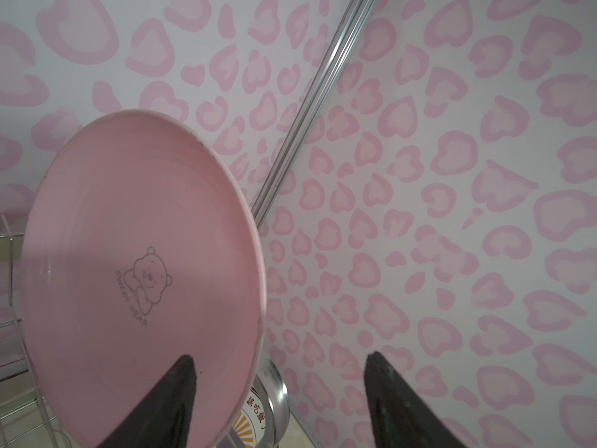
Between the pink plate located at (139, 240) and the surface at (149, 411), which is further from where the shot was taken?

The pink plate located at (139, 240) is the farther one.

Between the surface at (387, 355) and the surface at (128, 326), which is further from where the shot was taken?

The surface at (387, 355) is the farther one.

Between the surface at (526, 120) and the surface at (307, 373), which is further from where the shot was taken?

The surface at (307, 373) is the farther one.

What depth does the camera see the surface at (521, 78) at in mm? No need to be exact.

Looks like 416 millimeters.

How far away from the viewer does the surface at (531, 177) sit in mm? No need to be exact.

417 millimeters from the camera.

